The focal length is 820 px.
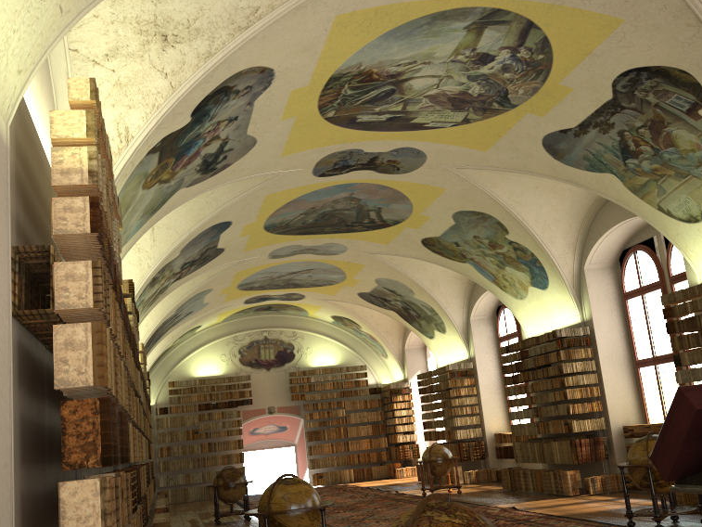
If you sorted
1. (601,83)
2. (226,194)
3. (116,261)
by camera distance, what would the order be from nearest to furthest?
(116,261) < (601,83) < (226,194)

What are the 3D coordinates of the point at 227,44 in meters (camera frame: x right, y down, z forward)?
(-1.49, -2.65, 9.90)

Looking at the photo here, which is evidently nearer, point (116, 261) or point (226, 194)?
point (116, 261)

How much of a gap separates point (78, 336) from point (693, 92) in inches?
411

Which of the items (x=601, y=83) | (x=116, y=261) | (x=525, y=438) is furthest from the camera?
(x=525, y=438)

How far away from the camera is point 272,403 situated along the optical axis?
116ft

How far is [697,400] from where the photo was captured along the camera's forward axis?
6.37 metres

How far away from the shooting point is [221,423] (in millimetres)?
33927

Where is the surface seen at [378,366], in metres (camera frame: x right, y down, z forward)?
(1.24, 4.57, 36.79)

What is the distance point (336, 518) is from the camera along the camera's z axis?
1950cm

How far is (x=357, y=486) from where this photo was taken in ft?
101

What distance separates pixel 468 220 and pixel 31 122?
14.3 meters

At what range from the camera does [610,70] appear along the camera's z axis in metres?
13.0

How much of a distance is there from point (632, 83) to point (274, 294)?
20.6 m

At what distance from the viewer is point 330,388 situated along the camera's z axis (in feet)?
116

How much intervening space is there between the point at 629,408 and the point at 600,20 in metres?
10.8

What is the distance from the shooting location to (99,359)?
593 cm

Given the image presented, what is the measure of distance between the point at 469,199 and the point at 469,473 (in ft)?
34.9

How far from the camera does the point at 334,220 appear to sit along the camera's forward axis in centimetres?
2189

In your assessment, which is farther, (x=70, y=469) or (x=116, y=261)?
(x=116, y=261)

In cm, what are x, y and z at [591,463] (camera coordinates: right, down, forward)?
(585, 487, 2012)

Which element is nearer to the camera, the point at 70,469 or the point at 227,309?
the point at 70,469

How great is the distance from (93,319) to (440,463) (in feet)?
58.4
